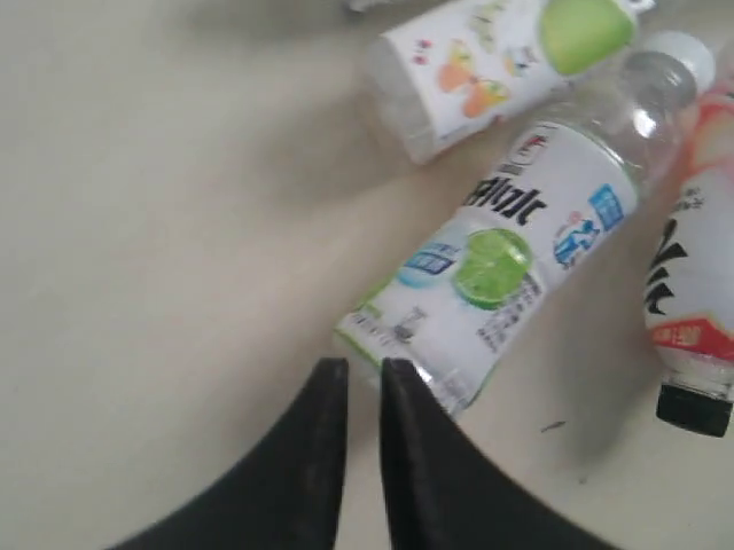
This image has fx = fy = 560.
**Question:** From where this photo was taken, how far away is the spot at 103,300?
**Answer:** 28.9 centimeters.

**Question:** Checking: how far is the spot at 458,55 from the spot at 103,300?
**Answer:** 21.1 centimeters.

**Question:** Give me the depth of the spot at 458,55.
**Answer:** 25.4 centimeters.

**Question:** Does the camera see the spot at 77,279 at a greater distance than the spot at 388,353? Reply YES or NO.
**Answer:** YES.

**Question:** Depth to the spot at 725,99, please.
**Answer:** 28.6 centimeters.

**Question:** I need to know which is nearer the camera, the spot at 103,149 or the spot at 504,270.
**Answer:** The spot at 504,270.

